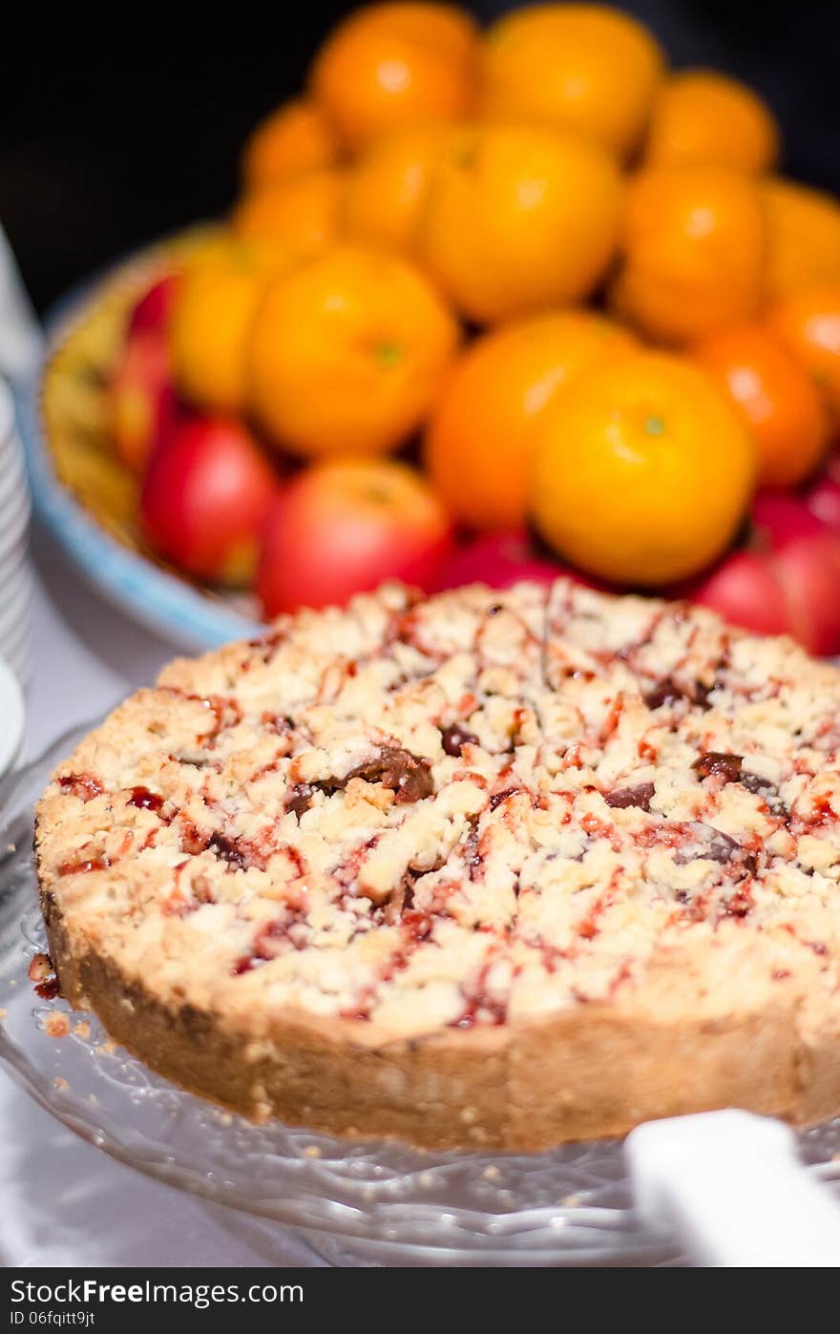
From the viewpoint of this shot, is the fruit bowl seen at 94,466 under 1200 mm away? Return a boolean.
true
For this image, is the camera closer to the surface at 569,438 or not, when compared with the surface at 552,1049? Return a boolean.
false
For this photo, is the red apple seen at 350,533 or the surface at 202,807 closer to the camera?
surface at 202,807
